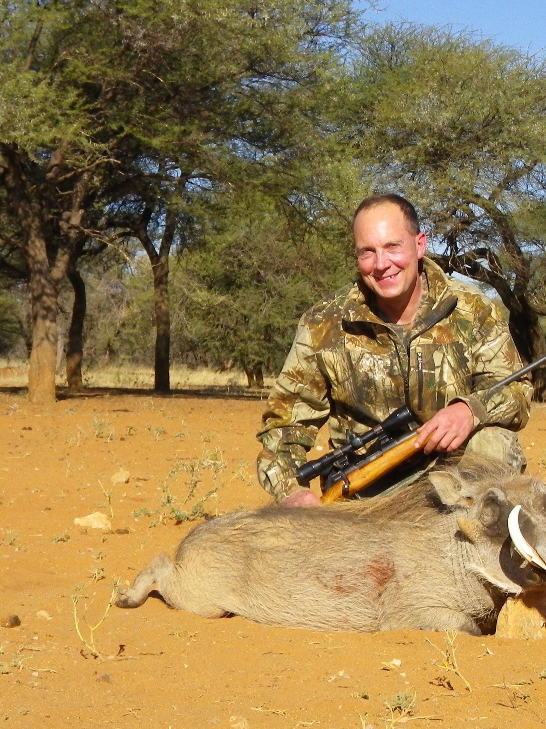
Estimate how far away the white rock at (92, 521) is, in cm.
596.9
